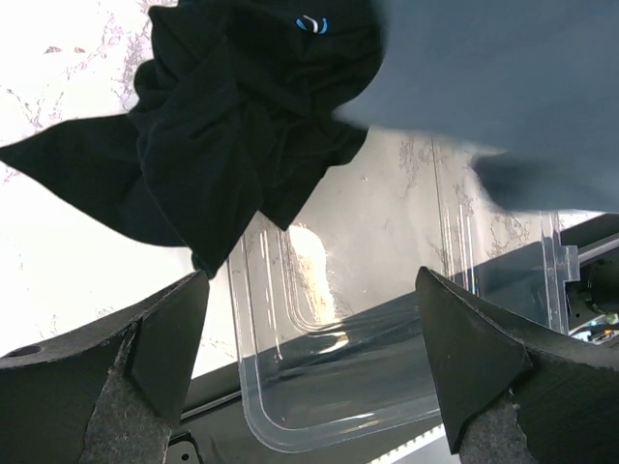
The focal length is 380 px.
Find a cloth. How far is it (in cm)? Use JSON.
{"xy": [230, 132], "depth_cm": 24.0}
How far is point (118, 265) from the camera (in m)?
0.328
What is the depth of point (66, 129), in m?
0.303
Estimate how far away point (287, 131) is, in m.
0.301
